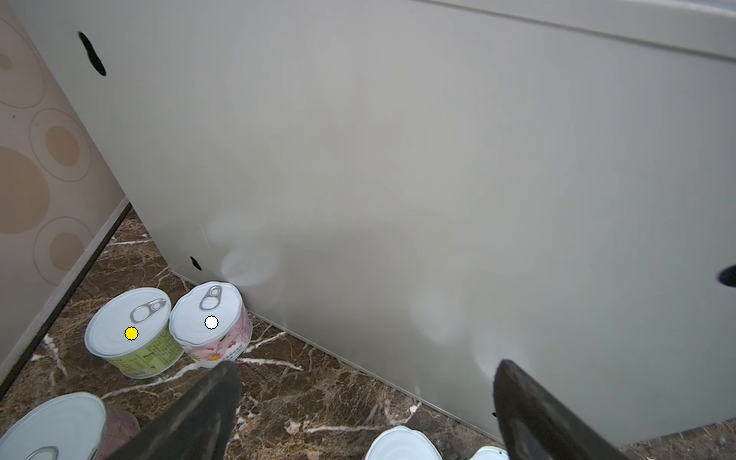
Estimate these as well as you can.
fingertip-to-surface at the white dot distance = 0.264m
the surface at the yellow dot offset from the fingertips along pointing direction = 0.140m
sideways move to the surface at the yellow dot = left by 0.245m
